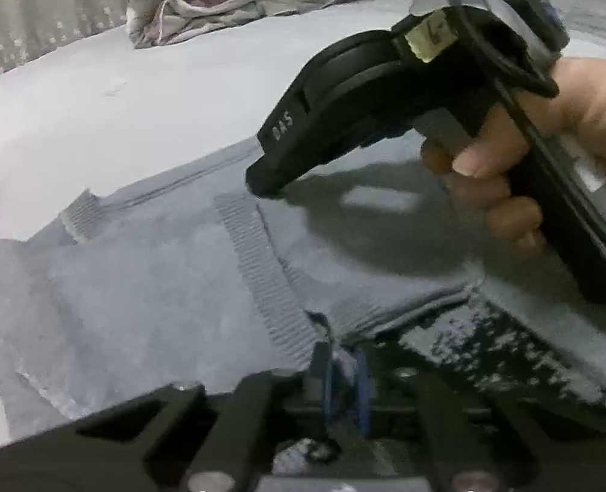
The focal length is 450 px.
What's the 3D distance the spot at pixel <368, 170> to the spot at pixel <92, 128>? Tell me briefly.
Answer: The distance is about 31.5 cm.
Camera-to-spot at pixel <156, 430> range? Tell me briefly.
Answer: It's about 7.6 cm away.
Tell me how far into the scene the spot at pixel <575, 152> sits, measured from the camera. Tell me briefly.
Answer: That's 12.7 cm.
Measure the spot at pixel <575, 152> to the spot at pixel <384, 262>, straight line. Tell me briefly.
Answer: approx 9.8 cm
